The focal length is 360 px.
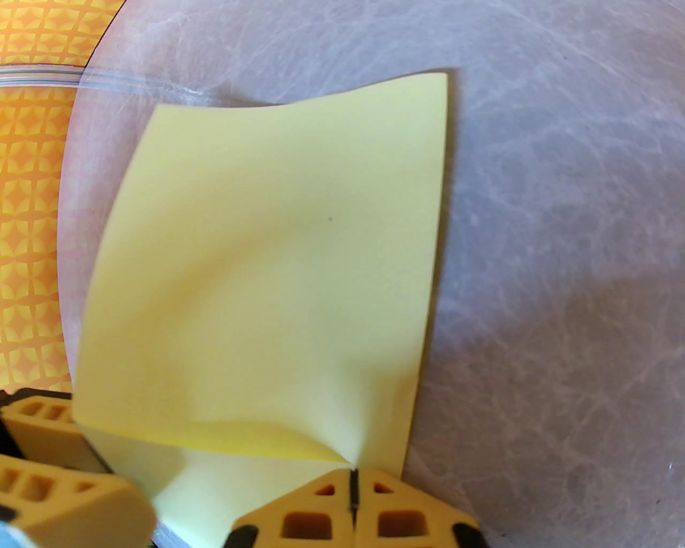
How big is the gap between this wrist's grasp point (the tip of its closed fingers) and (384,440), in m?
0.015

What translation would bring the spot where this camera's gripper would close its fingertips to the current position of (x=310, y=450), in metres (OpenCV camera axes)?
(-0.013, -0.005, 0.004)

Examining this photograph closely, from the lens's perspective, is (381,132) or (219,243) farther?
(219,243)

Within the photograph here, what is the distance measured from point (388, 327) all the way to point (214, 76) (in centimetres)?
12.3

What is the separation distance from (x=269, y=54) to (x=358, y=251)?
0.080m

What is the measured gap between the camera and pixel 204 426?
102 mm

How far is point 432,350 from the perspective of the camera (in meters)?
0.077

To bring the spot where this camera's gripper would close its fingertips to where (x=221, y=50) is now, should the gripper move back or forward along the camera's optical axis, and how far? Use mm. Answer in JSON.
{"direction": "forward", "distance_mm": 26}

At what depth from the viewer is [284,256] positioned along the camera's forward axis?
0.092 metres

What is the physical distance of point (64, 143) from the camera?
1.489 feet

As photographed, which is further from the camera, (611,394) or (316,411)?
(316,411)

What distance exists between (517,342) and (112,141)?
284 mm

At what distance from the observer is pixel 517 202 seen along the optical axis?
0.204ft

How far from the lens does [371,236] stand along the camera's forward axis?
0.263ft

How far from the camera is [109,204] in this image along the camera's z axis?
0.205m

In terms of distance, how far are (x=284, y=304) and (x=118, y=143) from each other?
0.212 meters

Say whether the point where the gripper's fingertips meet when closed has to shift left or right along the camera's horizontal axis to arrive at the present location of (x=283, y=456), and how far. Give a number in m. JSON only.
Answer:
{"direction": "left", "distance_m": 0.021}

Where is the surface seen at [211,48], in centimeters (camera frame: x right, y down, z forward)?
(-6.1, -10.8, 12.0)

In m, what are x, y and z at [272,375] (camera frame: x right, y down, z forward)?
(-0.021, 0.023, 0.097)

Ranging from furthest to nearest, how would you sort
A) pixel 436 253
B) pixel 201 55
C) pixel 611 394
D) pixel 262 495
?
pixel 201 55 → pixel 262 495 → pixel 436 253 → pixel 611 394

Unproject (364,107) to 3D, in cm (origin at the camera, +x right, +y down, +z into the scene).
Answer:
(0.4, -4.5, 7.9)

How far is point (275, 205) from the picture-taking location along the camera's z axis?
9.3cm

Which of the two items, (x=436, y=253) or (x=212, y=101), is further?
(x=212, y=101)

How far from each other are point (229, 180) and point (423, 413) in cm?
8.6

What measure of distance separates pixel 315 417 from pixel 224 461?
0.125 ft

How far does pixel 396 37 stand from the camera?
0.072m

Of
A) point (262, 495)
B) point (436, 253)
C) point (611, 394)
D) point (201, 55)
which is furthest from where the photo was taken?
point (201, 55)
